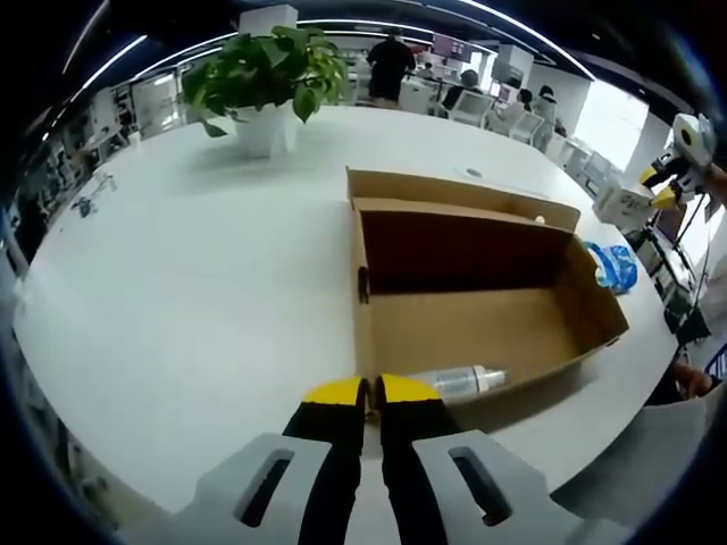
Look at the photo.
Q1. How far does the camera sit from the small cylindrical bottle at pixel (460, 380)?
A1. 16.9 cm

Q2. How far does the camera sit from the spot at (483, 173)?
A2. 51.7 cm

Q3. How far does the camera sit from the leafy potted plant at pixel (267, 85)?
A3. 29.4 cm

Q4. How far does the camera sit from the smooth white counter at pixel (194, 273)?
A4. 24.0 cm

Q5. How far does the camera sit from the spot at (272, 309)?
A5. 22.6 cm

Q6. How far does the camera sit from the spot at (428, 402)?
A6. 8.2 cm

